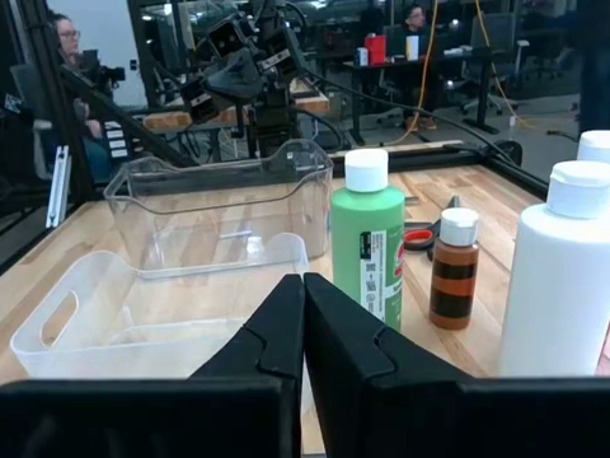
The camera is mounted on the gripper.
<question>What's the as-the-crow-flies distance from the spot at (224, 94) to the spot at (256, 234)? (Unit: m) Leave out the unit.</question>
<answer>0.209</answer>
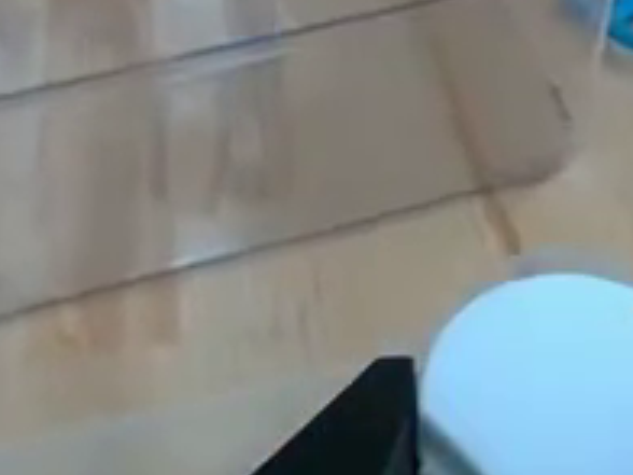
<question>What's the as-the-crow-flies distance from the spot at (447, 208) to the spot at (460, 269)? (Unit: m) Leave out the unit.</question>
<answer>0.026</answer>
